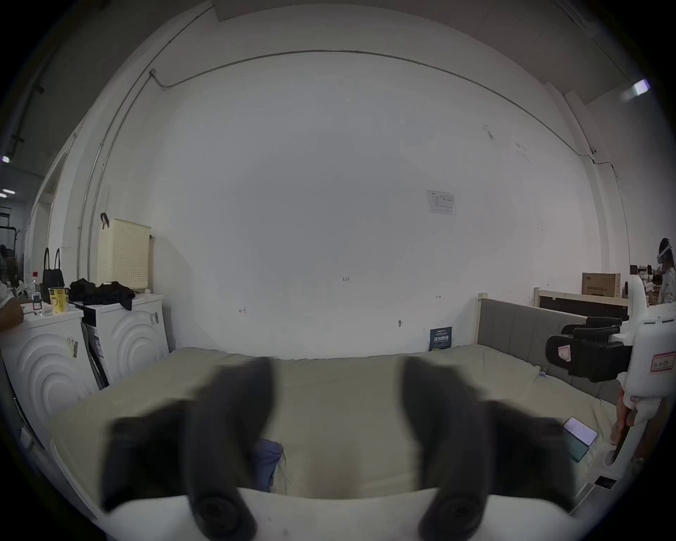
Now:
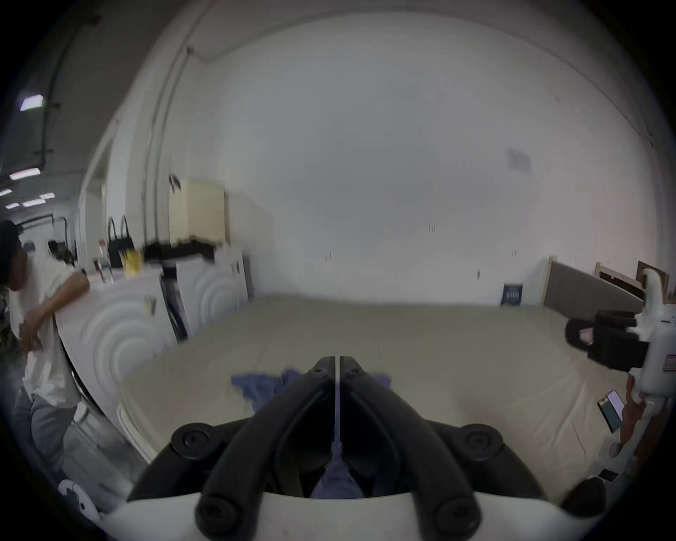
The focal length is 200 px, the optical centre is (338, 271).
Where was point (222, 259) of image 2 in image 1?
[141, 307]
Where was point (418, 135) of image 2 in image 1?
[334, 185]
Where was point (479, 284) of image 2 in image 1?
[401, 333]
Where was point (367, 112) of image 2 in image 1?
[287, 161]
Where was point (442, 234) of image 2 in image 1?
[357, 285]
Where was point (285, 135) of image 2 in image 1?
[209, 183]
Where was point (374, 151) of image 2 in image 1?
[289, 202]
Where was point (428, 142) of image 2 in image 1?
[344, 191]
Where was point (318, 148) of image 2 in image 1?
[237, 198]
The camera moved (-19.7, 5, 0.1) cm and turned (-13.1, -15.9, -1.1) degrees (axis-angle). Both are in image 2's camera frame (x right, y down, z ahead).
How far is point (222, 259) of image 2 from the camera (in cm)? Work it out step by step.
Same point in image 1: (141, 307)
Lens distortion: too large to triangulate
Estimated depth ≈ 108.2 cm
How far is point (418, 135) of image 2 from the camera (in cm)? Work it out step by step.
Same point in image 1: (334, 185)
Lens distortion: too large to triangulate
Estimated depth ≈ 97.9 cm
